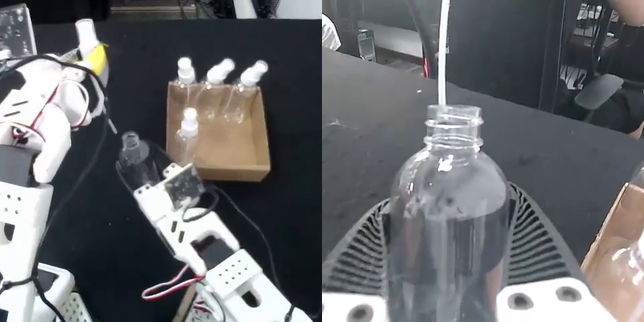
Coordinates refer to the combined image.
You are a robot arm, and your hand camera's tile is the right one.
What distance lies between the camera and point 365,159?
331 millimetres

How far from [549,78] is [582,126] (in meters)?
0.30

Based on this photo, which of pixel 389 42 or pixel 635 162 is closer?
pixel 635 162

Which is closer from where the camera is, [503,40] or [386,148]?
[386,148]

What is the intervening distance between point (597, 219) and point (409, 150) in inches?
8.37

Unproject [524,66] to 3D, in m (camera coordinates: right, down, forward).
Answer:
(0.095, -0.217, 0.699)

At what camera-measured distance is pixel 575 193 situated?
306mm

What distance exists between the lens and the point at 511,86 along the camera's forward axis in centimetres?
74.4

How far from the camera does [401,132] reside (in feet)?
1.25

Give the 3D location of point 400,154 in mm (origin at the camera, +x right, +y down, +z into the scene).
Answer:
(-94, -7, 345)

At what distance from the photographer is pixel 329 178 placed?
0.30 m

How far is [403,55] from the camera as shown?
7.324ft

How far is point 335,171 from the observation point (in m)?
0.31

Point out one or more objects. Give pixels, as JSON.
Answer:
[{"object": "clear open-necked bottle", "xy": [449, 222]}, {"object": "cardboard box", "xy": [613, 222]}]

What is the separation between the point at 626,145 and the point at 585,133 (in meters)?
0.05

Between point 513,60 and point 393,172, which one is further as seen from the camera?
point 513,60

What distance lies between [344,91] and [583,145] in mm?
369

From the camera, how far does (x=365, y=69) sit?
56.1 cm
